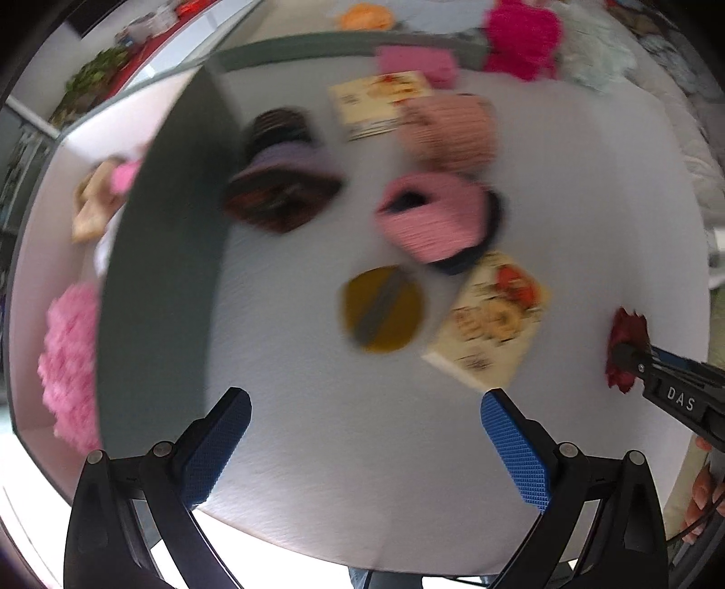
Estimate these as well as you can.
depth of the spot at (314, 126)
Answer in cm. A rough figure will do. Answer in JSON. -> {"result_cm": 18}
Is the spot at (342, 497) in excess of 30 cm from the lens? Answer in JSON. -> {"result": false}
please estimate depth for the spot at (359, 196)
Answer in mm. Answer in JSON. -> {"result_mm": 173}
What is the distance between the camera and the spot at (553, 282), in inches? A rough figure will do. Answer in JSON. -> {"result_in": 6}
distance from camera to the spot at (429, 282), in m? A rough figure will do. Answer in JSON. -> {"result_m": 0.17}
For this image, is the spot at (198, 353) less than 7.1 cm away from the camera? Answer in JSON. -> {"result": false}
